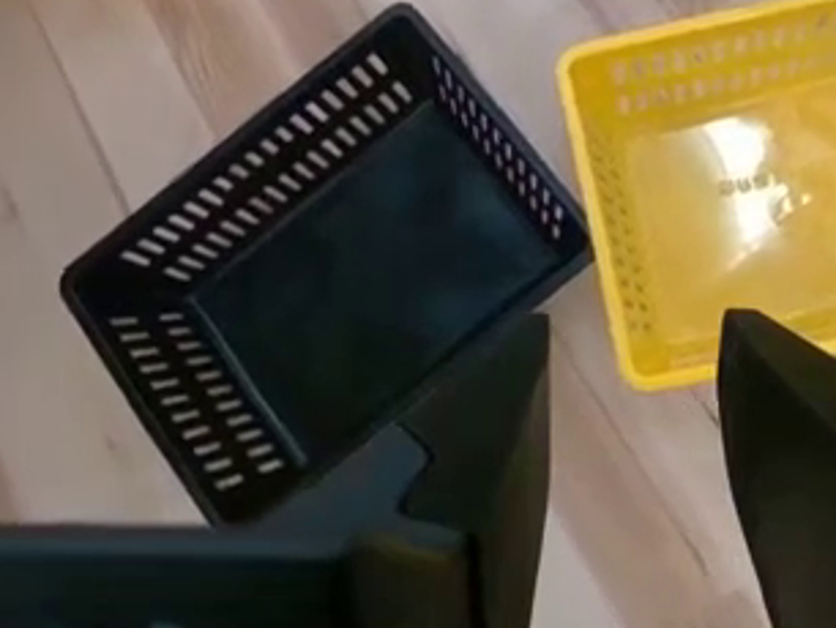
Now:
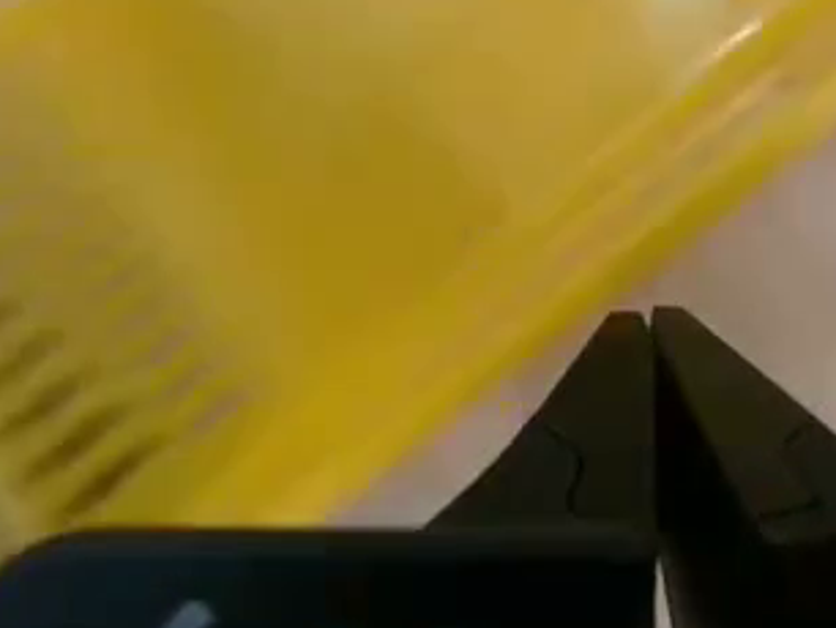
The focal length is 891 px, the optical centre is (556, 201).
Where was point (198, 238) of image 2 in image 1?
[624, 158]
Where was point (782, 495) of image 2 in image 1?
on the gripper
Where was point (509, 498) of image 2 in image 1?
on the gripper
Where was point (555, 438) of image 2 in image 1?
on the gripper
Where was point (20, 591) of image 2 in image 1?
on the gripper
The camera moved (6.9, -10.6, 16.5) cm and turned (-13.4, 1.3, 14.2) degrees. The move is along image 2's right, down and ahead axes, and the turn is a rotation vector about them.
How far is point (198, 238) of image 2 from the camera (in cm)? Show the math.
In image 1: (624, 158)
Lens distortion: small
With the camera's turn undone = (624, 158) rotated by (13.4, -1.3, -14.2) degrees = (567, -69)
Disparity in x = 567 - 198 = 369 px
Pixels from centre = 567 - 556 = 11 px
Depth = (focal length * move right - pixels from centre * move ahead) / disparity = (891 * 6.9 - 11 * 16.5) / 369 = (6147.9 - 181.5) / 369 = 5966.4 / 369 = 16.2 cm
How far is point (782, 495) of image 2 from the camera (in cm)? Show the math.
In image 1: it moves with the camera, so can't triangulate
Estimated depth ≈ 6.3 cm
